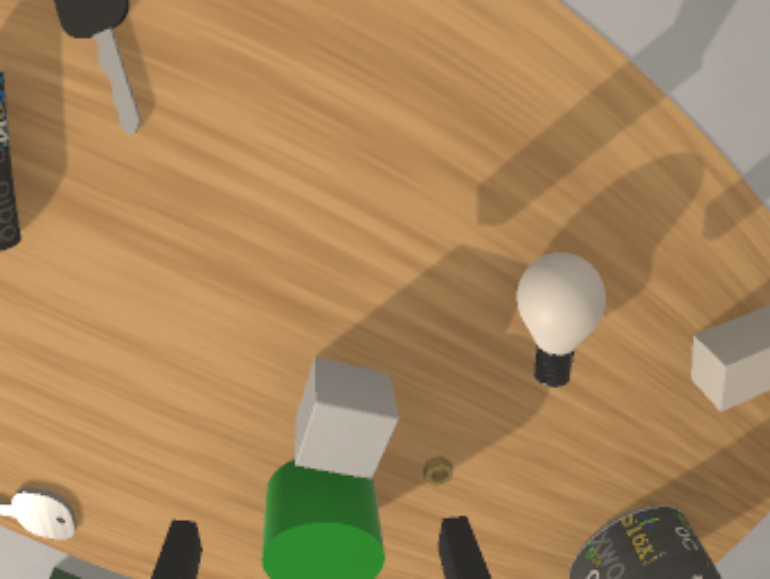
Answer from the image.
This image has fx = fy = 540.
- To aim at the key located at (x=100, y=23), where should the TCP go, across and up or down in centimeters? No need to be exact.
- 5 cm to the left, 13 cm up
- What's the distance to the spot at (x=75, y=208) from the camera position in centimeters? No need to be exact.
- 14 cm
- Depth estimate for the key located at (x=100, y=23), please. Give it in centimeters. No need to be exact.
- 11 cm
- Say whether the key located at (x=32, y=512) is less than 7.2 cm from the pincer tips.
- No
- What's the sideways correction so the jaws line up with the nut in centimeters? No need to be exact.
- 4 cm to the right
- How far is the nut beyond where the jaws currently end, along the gripper axis in centimeters? No need to be exact.
- 5 cm
